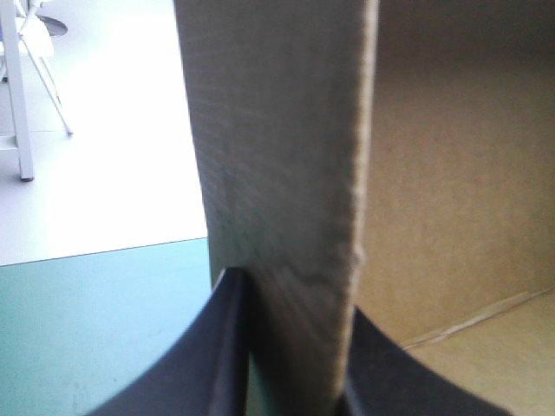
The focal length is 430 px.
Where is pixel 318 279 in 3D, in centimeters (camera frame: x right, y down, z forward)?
(0.8, 1.7, 7.7)

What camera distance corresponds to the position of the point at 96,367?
17.71 inches

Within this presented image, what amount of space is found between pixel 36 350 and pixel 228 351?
1.516 feet

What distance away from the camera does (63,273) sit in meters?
0.53

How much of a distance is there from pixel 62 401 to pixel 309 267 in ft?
1.45

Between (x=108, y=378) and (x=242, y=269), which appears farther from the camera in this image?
(x=108, y=378)

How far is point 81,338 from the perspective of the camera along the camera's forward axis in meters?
0.47

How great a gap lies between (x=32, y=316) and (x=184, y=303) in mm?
165

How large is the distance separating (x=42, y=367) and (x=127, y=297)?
112 mm

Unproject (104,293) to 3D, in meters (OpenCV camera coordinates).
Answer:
(-0.204, 0.129, 0.521)

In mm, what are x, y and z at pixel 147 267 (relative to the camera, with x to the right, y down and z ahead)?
(-166, 107, 567)

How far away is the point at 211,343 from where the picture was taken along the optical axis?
0.08m

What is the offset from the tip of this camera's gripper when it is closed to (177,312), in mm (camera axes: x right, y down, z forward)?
(-119, 121, 402)

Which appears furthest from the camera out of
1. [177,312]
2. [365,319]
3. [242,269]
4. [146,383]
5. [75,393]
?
[177,312]

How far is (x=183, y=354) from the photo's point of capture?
7.7cm

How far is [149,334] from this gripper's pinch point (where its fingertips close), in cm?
42.1

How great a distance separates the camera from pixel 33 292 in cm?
50.1

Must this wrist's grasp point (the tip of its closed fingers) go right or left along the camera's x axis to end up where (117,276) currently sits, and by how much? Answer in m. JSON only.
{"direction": "left", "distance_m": 0.199}

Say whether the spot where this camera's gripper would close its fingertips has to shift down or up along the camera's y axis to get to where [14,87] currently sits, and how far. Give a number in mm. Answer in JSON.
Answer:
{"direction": "up", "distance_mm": 270}

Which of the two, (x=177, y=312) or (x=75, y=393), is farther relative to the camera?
(x=177, y=312)

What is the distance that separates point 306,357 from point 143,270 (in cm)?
51.2

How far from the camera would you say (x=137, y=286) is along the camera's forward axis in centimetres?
53.9

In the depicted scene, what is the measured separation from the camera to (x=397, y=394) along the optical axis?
0.06m

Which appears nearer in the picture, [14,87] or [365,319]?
[365,319]

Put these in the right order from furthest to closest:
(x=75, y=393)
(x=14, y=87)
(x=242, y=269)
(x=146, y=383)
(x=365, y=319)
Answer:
1. (x=14, y=87)
2. (x=75, y=393)
3. (x=242, y=269)
4. (x=365, y=319)
5. (x=146, y=383)

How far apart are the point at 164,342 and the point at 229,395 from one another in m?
0.46

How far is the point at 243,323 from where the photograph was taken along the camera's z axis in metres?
0.09
